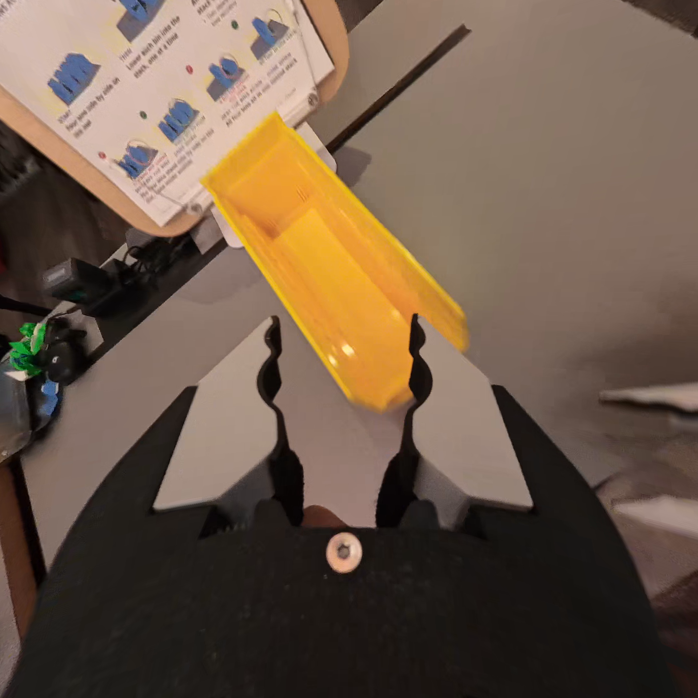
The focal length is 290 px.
Along the camera's viewing axis, the spot at (x=499, y=3) is 44.4cm out.
The depth of the spot at (x=48, y=426) is 55.6cm.
The real-world distance between the spot at (x=327, y=247) and the spot at (x=385, y=363) is approximately 17.3cm.
Between the spot at (x=215, y=157) and the spot at (x=425, y=542), the object deeper in the scene is the spot at (x=215, y=157).
Of the spot at (x=327, y=247) and the spot at (x=385, y=363), the more remote from the camera is the spot at (x=327, y=247).
